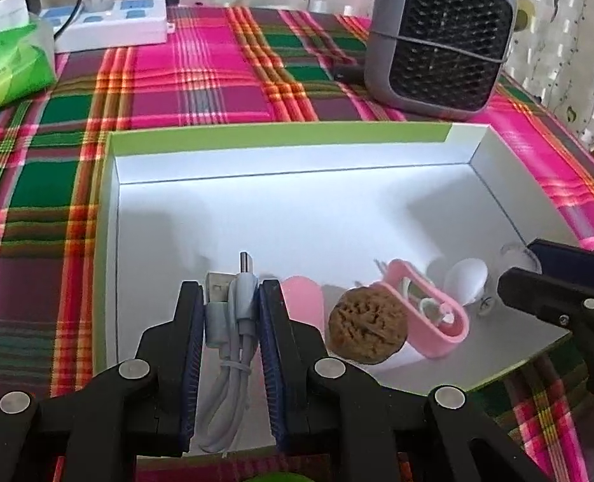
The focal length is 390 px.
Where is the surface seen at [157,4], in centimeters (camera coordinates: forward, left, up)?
(31.7, 13.2, 23.3)

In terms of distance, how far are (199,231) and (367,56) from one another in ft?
0.63

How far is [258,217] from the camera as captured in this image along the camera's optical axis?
0.641 ft

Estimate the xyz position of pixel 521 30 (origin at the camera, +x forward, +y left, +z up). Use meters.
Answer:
(0.544, -0.423, 0.349)

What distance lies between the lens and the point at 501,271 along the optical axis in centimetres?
17.0

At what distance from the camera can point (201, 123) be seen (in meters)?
0.24

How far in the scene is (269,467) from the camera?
0.12 m

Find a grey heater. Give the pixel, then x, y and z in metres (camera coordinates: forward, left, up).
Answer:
[439,41], at (0.247, -0.110, 0.140)

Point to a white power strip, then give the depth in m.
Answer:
(111, 28), 0.282 m

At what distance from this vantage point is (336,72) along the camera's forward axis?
319 mm

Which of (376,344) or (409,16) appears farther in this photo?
(409,16)

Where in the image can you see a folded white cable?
(229, 336)

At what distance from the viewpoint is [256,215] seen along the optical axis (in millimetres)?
196

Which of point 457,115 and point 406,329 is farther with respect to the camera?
point 457,115

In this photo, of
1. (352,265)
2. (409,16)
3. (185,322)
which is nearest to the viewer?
(185,322)

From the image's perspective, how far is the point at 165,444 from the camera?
0.220 ft

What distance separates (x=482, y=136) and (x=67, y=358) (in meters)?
0.27

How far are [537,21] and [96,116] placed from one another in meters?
0.73

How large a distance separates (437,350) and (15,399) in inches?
5.97

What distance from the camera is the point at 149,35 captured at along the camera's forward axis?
299 mm
